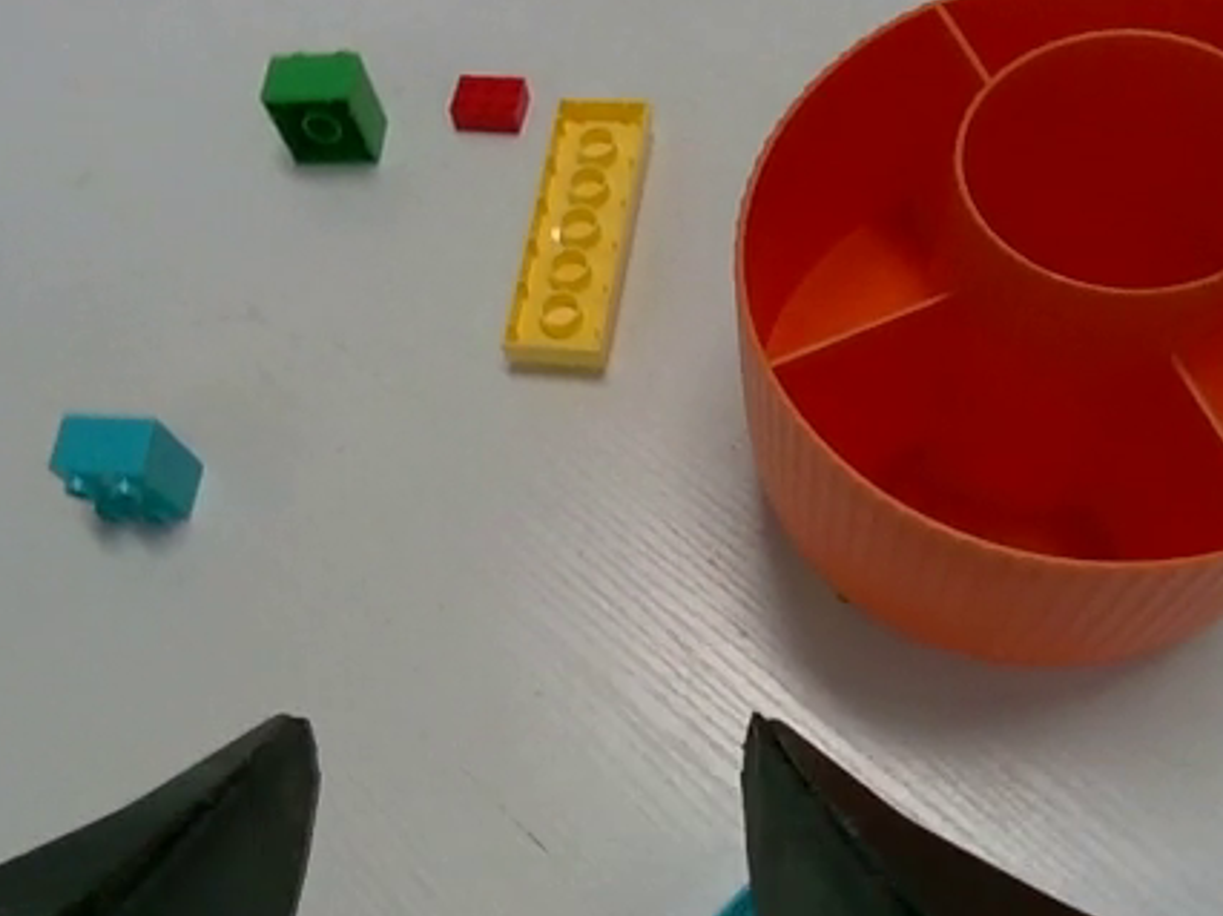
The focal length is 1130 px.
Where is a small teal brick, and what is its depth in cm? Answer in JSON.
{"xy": [124, 466], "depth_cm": 33.1}
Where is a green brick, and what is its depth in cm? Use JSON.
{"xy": [322, 101], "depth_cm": 36.8}
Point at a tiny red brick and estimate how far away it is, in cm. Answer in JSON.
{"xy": [489, 101], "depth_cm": 38.2}
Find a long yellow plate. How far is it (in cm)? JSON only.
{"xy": [569, 279], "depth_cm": 34.9}
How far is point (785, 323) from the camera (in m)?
0.32
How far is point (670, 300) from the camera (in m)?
0.35
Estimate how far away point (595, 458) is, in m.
0.34
